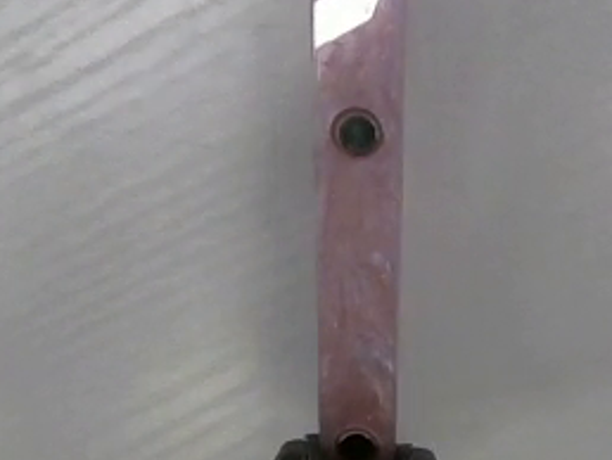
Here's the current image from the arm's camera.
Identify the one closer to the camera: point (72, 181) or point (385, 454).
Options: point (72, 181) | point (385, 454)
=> point (385, 454)
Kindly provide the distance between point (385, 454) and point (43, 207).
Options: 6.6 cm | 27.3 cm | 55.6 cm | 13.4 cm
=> 6.6 cm
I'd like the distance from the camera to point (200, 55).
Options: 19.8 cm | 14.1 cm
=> 14.1 cm
